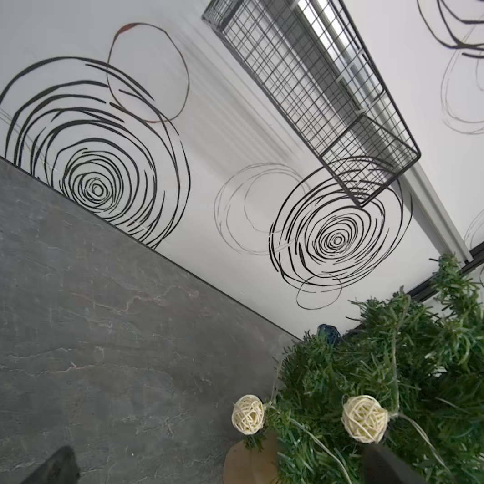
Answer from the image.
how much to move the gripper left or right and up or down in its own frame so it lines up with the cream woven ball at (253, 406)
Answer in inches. right by 0.9 inches, then down by 2.9 inches
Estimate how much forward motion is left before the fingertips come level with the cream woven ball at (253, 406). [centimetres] 8.1 centimetres
